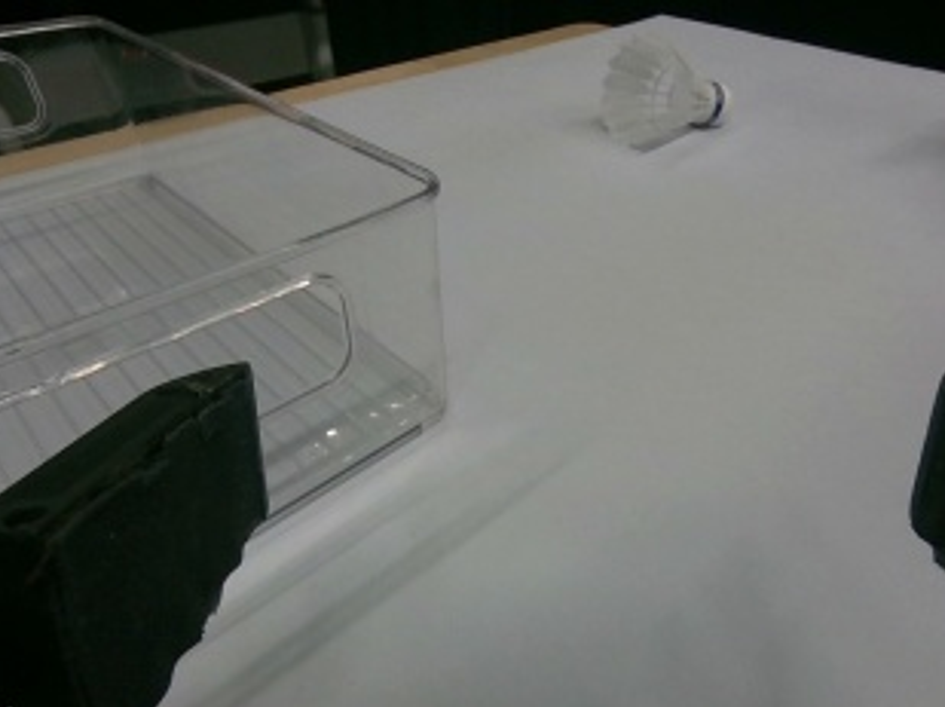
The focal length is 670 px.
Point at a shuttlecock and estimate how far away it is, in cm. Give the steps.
Position in the image: (659, 99)
Opposite edges: (610, 67), (690, 128)
Span in pixels = √((690 - 610)² + (128 - 67)²) = 101 px
Actual span ≈ 6.2 cm
Distance from the camera = focal length × actual span / span in pixels = 670 × 6.2 / 101 = 41.1 cm
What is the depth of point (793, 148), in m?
0.400
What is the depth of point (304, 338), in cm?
23.2
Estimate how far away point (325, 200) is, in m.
0.214
